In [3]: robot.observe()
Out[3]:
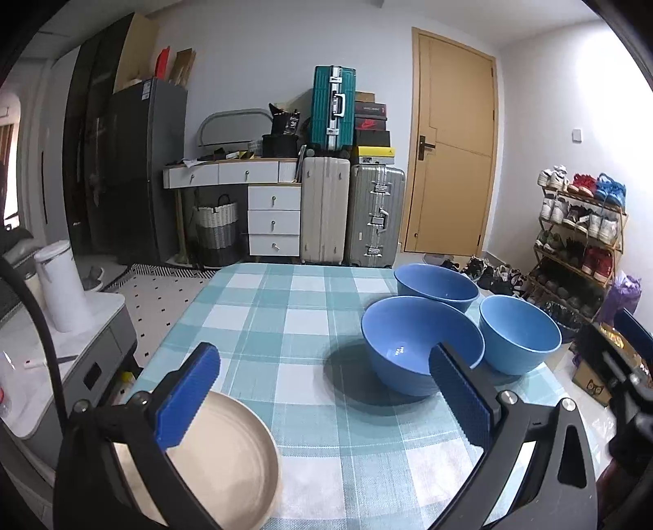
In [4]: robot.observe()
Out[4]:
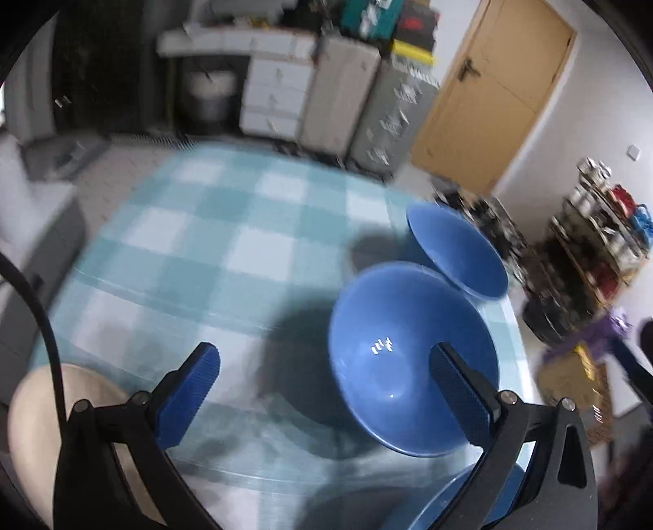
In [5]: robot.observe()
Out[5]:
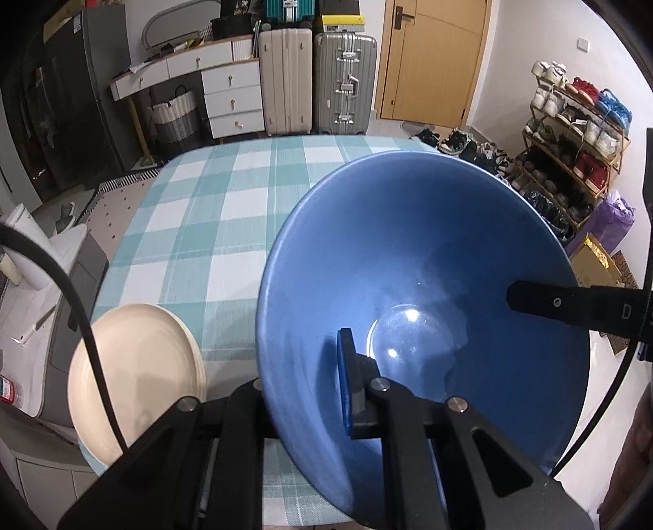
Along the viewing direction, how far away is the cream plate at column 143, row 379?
20.6cm
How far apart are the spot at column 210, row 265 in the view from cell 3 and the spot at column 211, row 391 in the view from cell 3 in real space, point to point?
158.4cm
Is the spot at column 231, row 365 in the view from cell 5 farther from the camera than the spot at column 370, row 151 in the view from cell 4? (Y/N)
N
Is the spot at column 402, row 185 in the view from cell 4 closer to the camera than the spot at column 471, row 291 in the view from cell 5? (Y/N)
N
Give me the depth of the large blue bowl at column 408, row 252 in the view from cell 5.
14.7cm
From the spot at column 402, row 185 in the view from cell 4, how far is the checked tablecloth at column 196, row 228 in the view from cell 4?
150.9cm
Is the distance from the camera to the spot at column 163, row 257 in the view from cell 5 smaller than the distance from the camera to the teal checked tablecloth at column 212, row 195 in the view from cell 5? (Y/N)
Y
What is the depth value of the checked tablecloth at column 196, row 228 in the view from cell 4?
28.9cm
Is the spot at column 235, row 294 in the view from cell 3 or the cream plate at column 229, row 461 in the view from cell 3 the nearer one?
the cream plate at column 229, row 461 in the view from cell 3
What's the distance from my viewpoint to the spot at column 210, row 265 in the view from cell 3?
166.2cm
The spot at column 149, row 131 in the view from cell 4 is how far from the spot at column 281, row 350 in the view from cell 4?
185.6cm
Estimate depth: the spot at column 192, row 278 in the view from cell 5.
29.8cm
